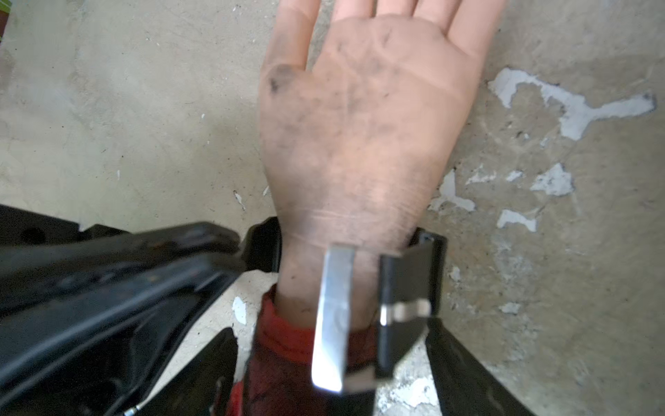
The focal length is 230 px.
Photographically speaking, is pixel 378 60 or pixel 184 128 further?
pixel 184 128

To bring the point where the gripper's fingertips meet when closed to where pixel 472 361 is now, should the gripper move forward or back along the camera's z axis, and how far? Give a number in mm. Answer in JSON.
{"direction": "back", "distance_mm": 21}

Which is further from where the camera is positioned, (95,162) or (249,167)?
(95,162)

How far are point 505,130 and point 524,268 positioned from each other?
6.3cm

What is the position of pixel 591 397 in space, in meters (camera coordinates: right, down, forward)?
(0.115, 0.078, 0.103)

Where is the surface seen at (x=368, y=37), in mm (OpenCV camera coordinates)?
(15, -64, 94)

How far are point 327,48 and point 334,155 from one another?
0.049 m

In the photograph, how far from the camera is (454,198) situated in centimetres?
12.3

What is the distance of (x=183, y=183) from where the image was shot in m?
0.185

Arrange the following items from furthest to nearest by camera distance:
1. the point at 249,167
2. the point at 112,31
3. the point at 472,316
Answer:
the point at 112,31 > the point at 249,167 > the point at 472,316

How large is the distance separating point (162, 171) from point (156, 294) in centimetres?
17.8

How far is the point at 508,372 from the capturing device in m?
0.113

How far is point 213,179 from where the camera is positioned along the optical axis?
0.573ft

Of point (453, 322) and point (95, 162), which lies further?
point (95, 162)

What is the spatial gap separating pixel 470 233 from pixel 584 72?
0.278 ft

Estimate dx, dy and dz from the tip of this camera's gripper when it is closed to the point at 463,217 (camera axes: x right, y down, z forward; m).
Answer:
(0.068, -0.046, 0.026)

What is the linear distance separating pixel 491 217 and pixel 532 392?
7.8 cm

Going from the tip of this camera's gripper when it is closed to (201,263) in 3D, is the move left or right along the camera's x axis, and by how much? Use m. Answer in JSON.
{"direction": "left", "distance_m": 0.031}

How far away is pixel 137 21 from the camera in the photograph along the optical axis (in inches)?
8.21

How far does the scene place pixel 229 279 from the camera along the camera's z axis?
0.208 feet

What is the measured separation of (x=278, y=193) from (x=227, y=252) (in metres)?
0.036

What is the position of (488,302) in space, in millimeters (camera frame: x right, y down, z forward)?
(79, 44, 116)

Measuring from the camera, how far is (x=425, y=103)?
0.085 metres

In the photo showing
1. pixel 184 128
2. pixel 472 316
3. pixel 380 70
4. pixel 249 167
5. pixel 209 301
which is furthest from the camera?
pixel 184 128

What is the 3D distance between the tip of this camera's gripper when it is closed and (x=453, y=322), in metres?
0.068

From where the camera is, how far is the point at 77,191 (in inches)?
9.04

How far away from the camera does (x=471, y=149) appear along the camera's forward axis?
12.1cm
